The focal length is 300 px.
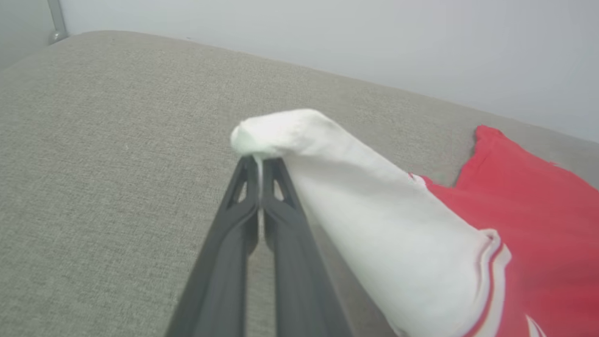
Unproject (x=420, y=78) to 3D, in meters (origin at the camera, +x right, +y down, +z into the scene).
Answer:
(0.248, -0.187, 0.623)

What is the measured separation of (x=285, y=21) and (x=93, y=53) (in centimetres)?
34.9

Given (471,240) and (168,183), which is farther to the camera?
(168,183)

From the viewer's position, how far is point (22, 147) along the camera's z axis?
0.217 metres

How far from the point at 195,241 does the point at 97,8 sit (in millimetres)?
640

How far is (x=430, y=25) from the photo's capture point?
0.549 meters

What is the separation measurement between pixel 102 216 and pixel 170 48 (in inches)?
11.62

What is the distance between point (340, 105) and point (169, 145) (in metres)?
0.207

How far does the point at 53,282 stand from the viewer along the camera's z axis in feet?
0.535

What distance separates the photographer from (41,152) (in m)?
0.217

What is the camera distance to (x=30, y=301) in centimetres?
15.4

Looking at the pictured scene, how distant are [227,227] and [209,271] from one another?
0.040ft

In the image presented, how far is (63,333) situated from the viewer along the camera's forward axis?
150 mm

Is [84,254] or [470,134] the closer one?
[84,254]

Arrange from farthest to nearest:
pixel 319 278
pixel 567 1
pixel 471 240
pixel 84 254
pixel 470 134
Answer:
pixel 567 1 → pixel 470 134 → pixel 84 254 → pixel 471 240 → pixel 319 278

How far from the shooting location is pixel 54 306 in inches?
6.13

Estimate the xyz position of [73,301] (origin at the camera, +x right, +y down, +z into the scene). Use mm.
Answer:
(-125, 74, 160)

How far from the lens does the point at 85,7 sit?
563mm

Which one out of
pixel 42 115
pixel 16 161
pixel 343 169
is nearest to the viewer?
pixel 343 169

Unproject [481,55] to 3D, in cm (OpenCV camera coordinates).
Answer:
(35.0, -21.9, 58.2)

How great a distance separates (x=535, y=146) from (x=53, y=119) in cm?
55.4

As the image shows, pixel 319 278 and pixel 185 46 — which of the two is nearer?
pixel 319 278

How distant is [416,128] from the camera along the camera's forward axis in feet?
1.191
